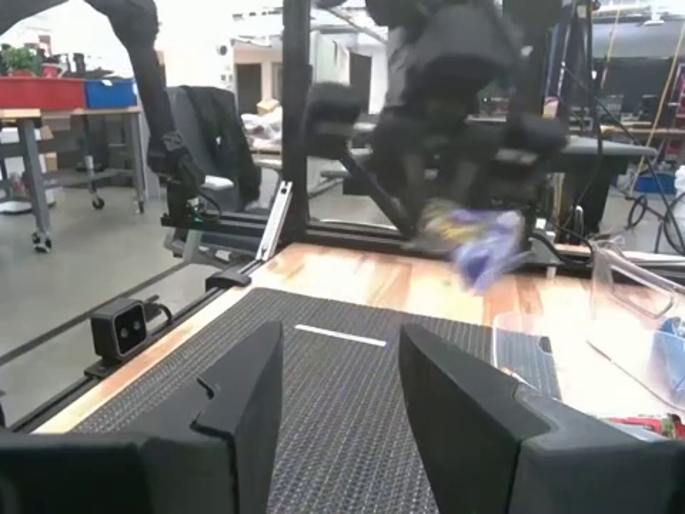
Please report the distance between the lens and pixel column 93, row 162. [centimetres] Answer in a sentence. Pixel column 93, row 162 has a depth from the camera of 414.3 cm.
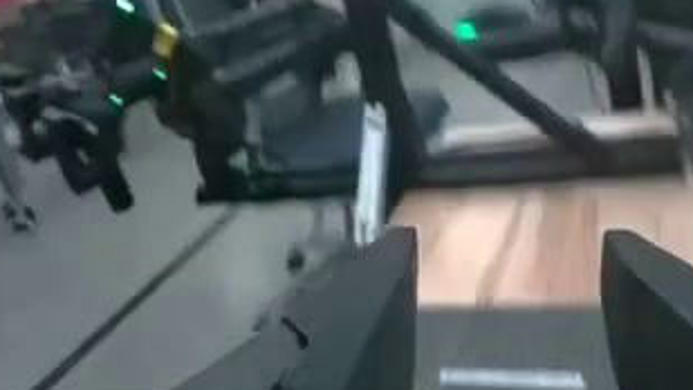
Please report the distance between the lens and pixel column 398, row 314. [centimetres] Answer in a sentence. Pixel column 398, row 314 has a depth from the camera of 8.3 cm.
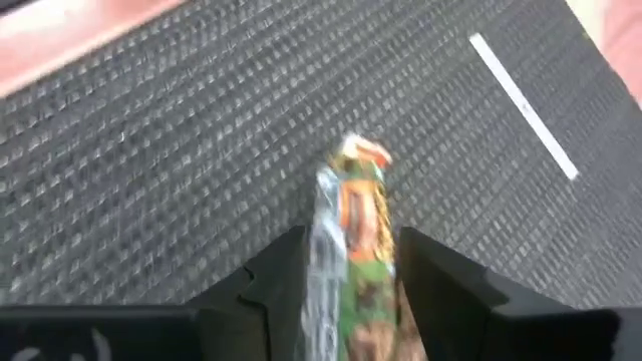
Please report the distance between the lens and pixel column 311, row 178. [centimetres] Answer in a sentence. Pixel column 311, row 178 has a depth from the camera of 14.8 cm.
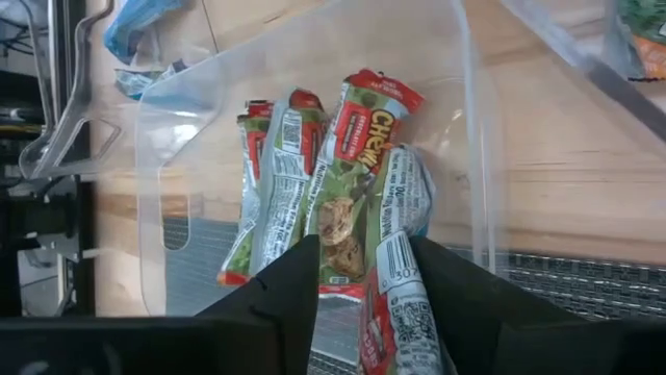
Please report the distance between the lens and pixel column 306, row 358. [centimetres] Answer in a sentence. Pixel column 306, row 358 has a depth from the camera of 8.5 cm.
